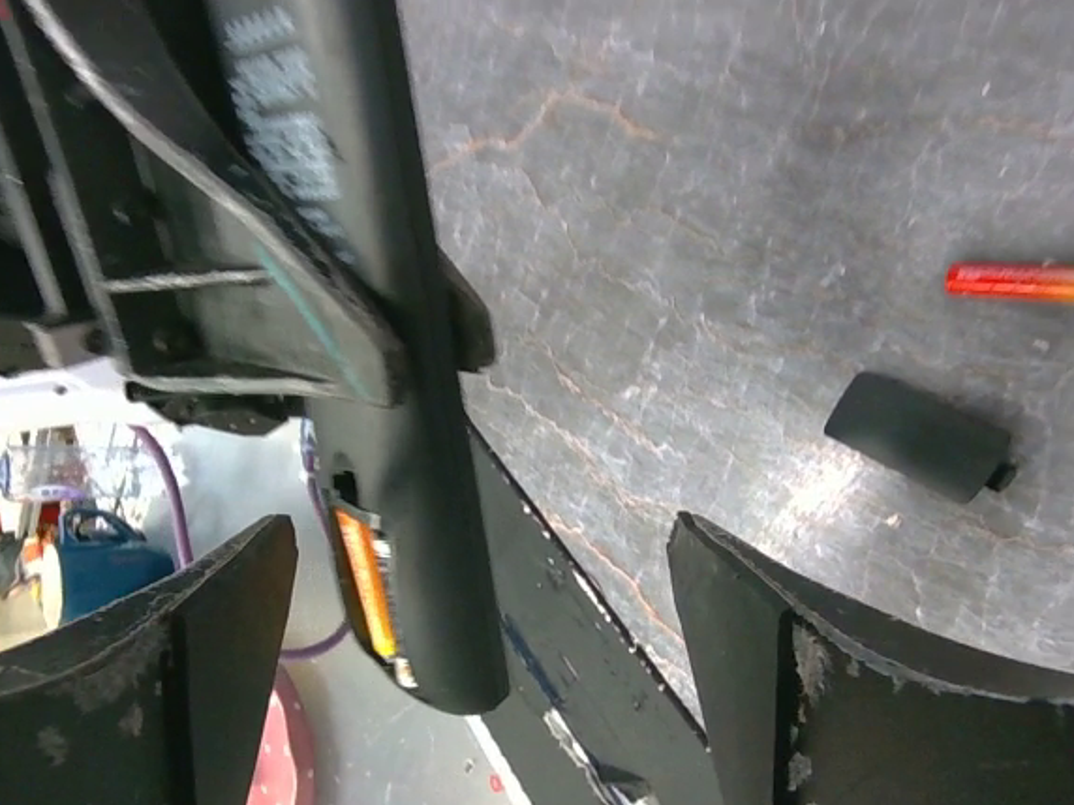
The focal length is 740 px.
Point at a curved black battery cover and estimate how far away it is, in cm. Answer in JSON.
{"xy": [947, 449], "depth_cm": 24.0}
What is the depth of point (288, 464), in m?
0.59
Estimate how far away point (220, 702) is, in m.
0.11
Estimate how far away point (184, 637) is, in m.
0.10
